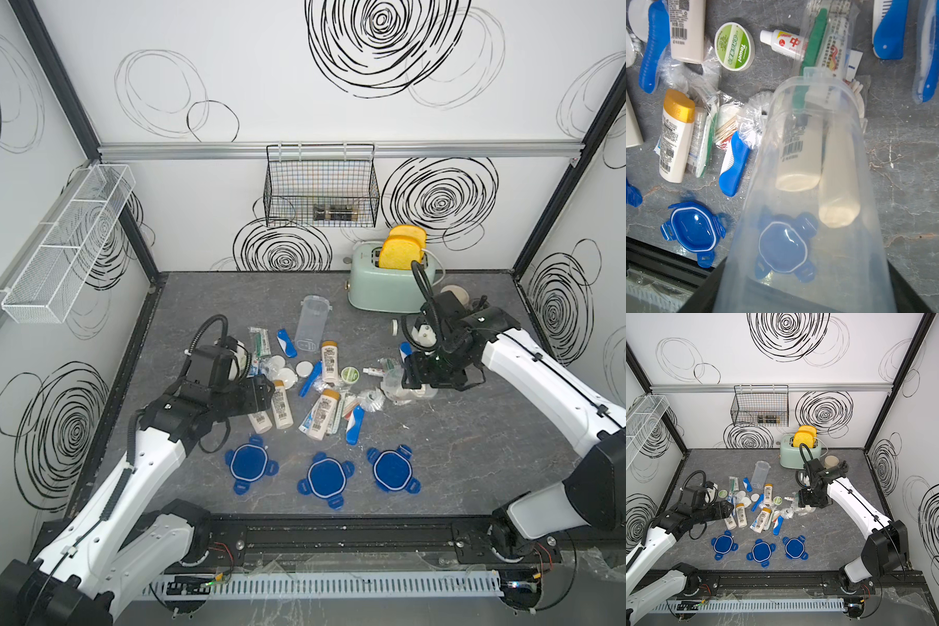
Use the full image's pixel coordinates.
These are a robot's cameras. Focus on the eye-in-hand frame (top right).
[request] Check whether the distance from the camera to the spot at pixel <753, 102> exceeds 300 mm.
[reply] no
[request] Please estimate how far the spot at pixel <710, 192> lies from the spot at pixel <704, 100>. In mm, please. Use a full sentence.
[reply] The distance from the spot at pixel <710, 192> to the spot at pixel <704, 100> is 133 mm.
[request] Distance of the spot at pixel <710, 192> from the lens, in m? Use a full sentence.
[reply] From where the picture was taken, the spot at pixel <710, 192> is about 0.303 m away.
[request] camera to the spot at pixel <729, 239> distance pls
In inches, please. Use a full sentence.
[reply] Along the camera's viewing axis, the spot at pixel <729, 239> is 12.5 in out.
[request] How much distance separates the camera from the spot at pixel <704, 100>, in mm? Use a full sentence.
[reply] In camera coordinates, the spot at pixel <704, 100> has a depth of 231 mm.
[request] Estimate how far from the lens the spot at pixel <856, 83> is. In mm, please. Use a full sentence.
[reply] Along the camera's viewing axis, the spot at pixel <856, 83> is 194 mm out.
